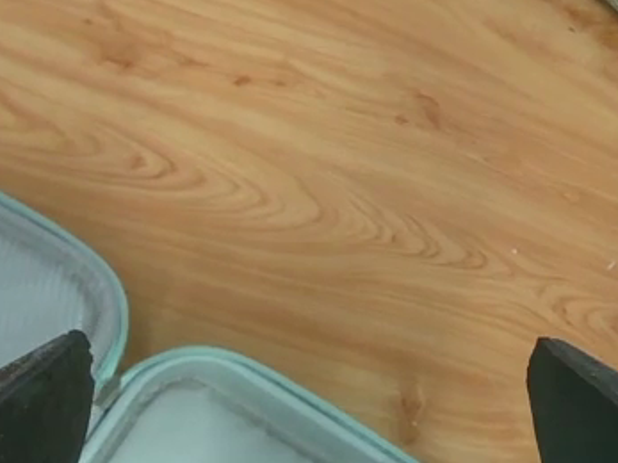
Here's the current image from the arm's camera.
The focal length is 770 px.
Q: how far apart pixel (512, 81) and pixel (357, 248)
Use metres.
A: around 0.154 metres
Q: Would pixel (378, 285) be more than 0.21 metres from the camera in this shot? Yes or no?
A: yes
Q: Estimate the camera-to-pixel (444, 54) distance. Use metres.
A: around 0.481 metres
